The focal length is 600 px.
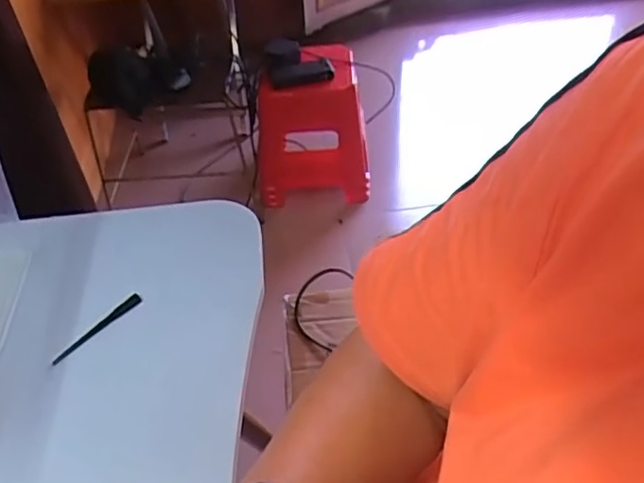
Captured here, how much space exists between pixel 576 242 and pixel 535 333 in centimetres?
3.4

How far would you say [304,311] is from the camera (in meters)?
0.83

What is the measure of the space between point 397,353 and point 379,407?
3.9cm

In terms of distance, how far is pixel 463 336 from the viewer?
24.9cm

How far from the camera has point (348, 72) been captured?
1698 millimetres

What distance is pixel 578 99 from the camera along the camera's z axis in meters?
0.22

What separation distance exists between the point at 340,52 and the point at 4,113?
921 millimetres

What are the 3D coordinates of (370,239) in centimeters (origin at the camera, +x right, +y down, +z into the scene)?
(14.1, 0.2, 176.9)

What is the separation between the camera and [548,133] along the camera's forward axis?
221 millimetres

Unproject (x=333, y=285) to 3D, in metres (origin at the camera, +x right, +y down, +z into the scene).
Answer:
(0.016, 0.066, 0.851)

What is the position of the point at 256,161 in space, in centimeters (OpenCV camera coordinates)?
(-20.4, -24.1, 192.2)

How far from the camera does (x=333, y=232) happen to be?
173.1cm

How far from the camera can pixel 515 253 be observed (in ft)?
0.72

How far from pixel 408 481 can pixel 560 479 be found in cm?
15.1

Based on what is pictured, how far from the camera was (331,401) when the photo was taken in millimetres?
313

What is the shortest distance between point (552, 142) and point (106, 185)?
1734mm

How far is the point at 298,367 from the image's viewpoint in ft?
2.48
